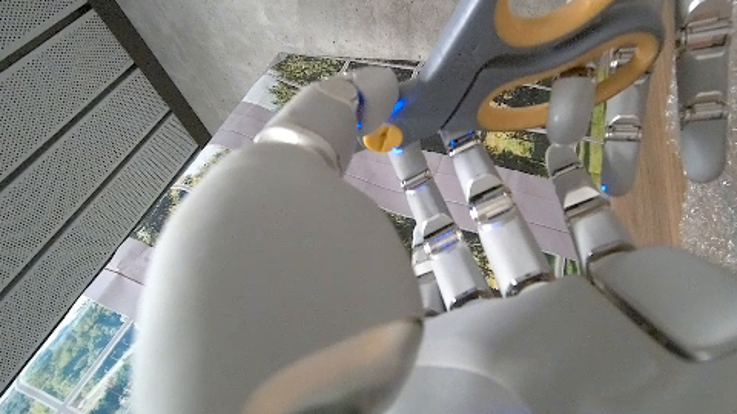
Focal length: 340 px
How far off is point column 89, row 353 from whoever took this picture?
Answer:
about 52.7 cm
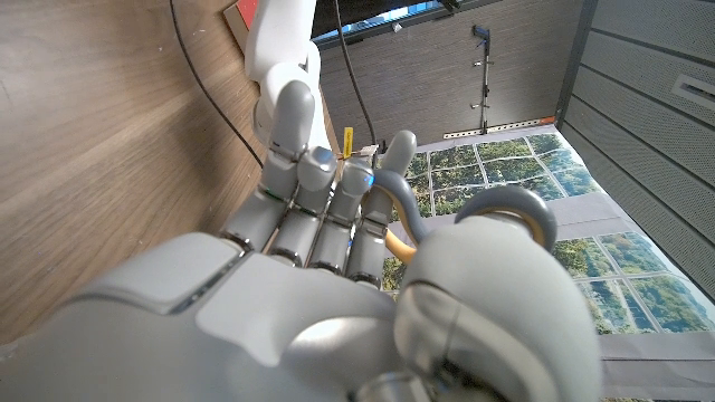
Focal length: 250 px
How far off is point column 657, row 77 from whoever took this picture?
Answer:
about 125.7 cm
